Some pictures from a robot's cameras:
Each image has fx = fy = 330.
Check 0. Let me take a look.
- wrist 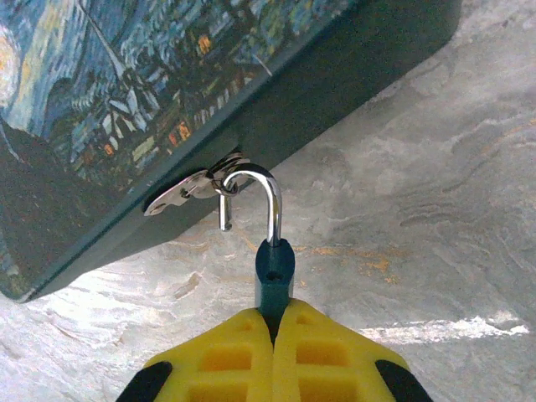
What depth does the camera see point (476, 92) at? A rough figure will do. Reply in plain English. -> Along the camera's viewing axis, point (476, 92) is 4in out.
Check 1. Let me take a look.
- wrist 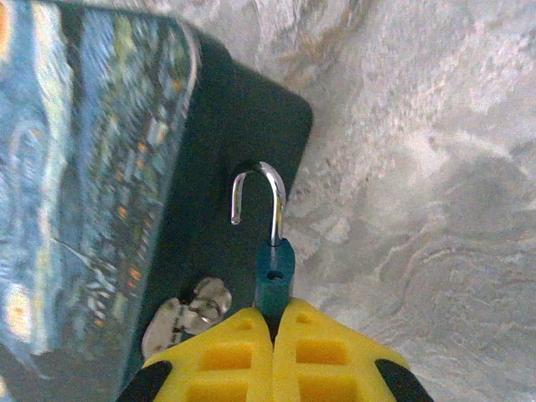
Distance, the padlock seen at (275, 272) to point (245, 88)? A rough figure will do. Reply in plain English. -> The vector from the padlock seen at (275, 272) to point (245, 88) has a length of 2in.
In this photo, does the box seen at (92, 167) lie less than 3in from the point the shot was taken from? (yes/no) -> no
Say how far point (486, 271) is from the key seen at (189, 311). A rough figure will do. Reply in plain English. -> The key seen at (189, 311) lies at a distance from point (486, 271) of about 4in.
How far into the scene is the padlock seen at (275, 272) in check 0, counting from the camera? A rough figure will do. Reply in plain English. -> The picture puts the padlock seen at (275, 272) in check 0 at a depth of 3in.
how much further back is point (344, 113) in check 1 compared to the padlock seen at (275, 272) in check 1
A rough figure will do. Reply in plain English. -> From the viewpoint, point (344, 113) in check 1 is farther than the padlock seen at (275, 272) in check 1 by approximately 2in.
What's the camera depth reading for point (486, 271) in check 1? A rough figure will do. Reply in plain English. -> The distance from the camera to point (486, 271) in check 1 is 4in.
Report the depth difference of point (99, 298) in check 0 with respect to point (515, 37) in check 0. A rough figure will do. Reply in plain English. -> Point (99, 298) in check 0 is more remote from the camera than point (515, 37) in check 0 by 5in.
